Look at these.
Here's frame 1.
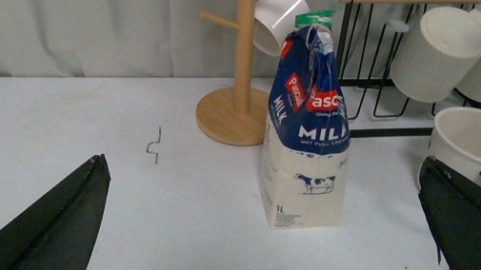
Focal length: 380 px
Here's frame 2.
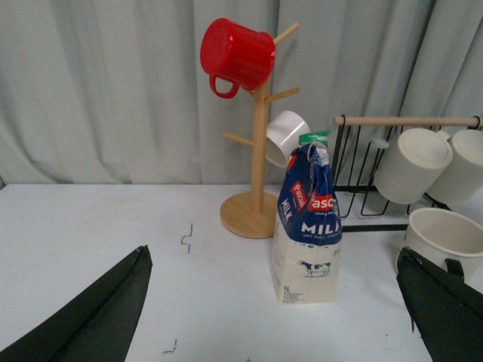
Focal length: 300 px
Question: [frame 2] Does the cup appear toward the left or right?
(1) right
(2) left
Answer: 1

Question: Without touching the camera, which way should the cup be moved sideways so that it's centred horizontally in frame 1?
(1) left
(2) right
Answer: 1

